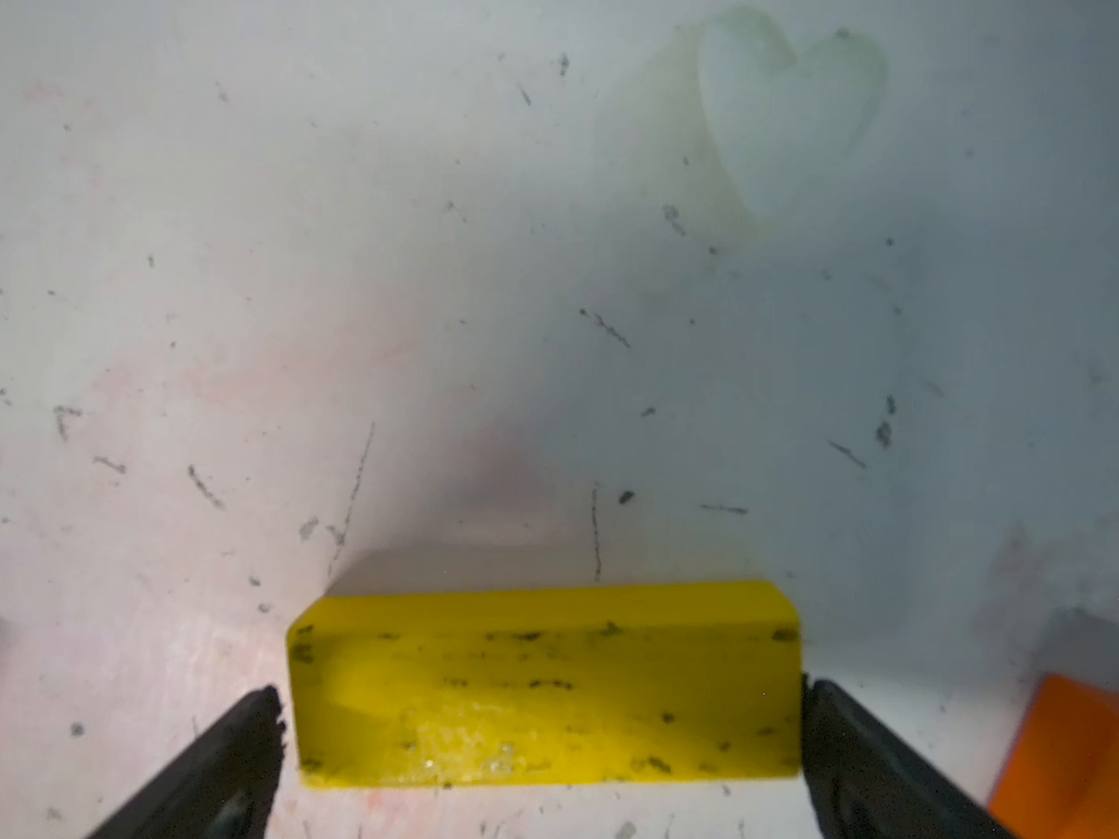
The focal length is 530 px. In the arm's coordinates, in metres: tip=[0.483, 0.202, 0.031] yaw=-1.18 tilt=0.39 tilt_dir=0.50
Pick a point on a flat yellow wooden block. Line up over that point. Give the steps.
Flat yellow wooden block: pixel (538, 652)
Where the gripper would land: (529, 709)
Offset right in the picture ≈ 0.002 m
Offset up in the picture ≈ 0.012 m
Picture right, in the arm's axes = (cos(yaw), sin(yaw)) = (cos(-1.18), sin(-1.18)) = (0.381, -0.925)
Picture up, in the arm's axes = (-sin(yaw), cos(yaw)) = (0.925, 0.381)
Move = offset right * picture right + offset up * picture up = 0.002 * (0.381, -0.925) + 0.012 * (0.925, 0.381) = (0.012, 0.003) m
New position = tip + move = (0.483, 0.202) + (0.012, 0.003) = (0.495, 0.205) m
Length of the move = sqrt(0.012^2 + 0.003^2) = 0.012 m
Already lined up (within 0.02 m)? 0.012 < 0.02, so yes
